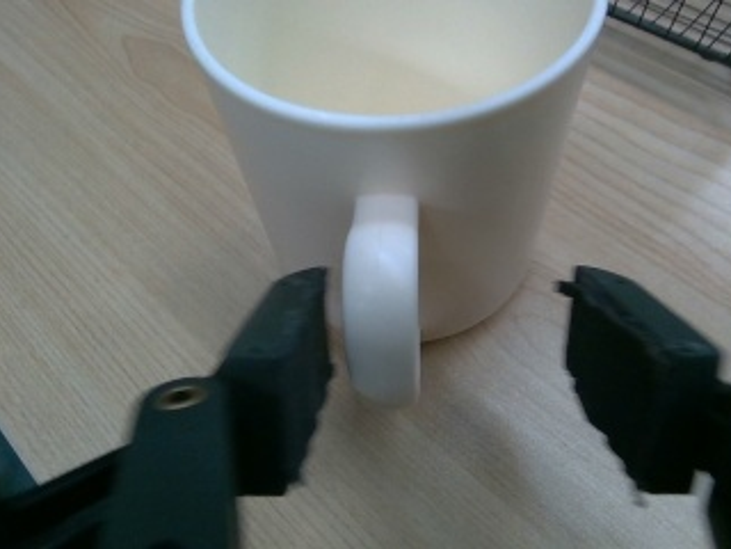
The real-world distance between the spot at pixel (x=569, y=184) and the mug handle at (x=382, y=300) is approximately 13.3 cm.
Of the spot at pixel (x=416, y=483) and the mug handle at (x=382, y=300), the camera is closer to the mug handle at (x=382, y=300).
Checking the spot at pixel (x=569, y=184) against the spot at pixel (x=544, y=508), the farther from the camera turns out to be the spot at pixel (x=569, y=184).
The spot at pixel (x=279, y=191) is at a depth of 9.6 cm.
